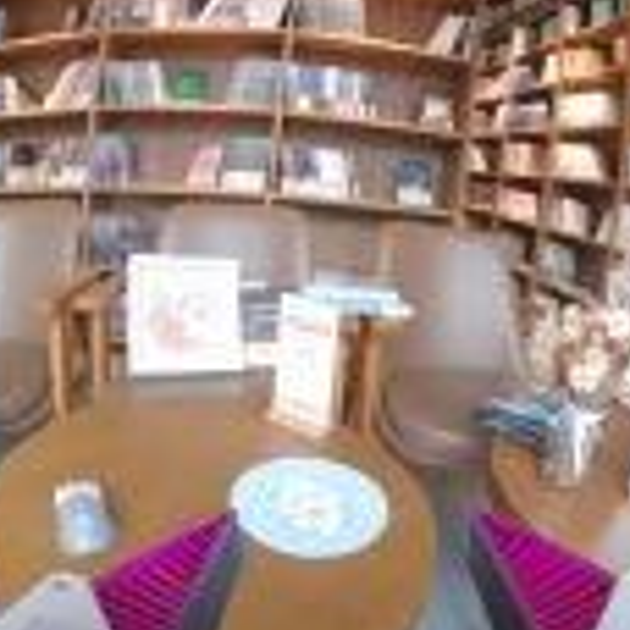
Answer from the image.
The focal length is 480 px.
The disc seen at <312, 505> and the mouse seen at <85, 522>: distance? Roughly is fine.
=> Approx. 284 millimeters.
Depth ordering question: pixel <511, 339> in front of the table seen at <301, 621> relative to the camera? True or false?
=> False.
which is nearer, the disc seen at <312, 505> or the mouse seen at <85, 522>
=> The mouse.
I'm wondering how far pixel <85, 411> is from the table seen at <301, 621>. Roughly is fine.
=> Approx. 521 millimeters.
